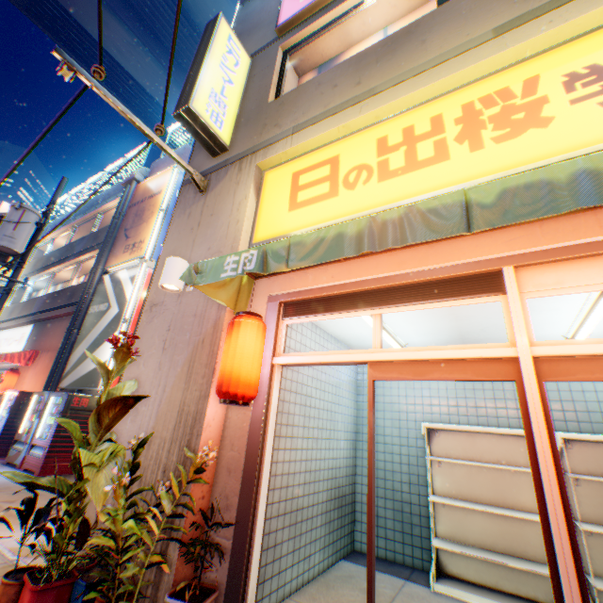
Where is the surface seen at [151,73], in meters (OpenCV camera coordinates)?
(-10.83, -16.46, 21.72)

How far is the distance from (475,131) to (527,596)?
5.45 meters

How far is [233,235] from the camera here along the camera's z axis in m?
4.20

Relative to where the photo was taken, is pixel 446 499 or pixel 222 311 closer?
pixel 222 311

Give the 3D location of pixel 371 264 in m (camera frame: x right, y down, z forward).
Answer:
(0.74, -0.39, 3.20)

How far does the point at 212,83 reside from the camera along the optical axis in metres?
5.03

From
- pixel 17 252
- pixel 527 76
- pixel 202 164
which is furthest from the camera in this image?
pixel 17 252

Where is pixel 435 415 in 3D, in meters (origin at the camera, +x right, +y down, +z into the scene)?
(2.26, 1.91, 5.07)

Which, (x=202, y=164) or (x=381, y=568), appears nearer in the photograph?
(x=381, y=568)

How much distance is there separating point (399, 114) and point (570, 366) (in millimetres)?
3147

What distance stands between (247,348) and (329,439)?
2432 millimetres

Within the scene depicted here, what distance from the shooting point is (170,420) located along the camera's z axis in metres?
3.46

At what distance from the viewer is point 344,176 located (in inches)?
145

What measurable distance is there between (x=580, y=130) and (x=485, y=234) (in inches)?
41.1

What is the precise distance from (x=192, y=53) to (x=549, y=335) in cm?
2780

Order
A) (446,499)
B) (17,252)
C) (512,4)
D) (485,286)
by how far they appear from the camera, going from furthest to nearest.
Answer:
1. (17,252)
2. (446,499)
3. (512,4)
4. (485,286)

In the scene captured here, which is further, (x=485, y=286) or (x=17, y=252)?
(x=17, y=252)

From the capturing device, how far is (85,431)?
8.63 meters

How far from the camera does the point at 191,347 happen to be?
3.75m

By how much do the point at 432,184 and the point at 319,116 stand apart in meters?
2.14

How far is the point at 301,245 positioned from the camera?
238 centimetres

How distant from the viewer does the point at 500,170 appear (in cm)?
269

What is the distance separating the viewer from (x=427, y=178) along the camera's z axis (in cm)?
306
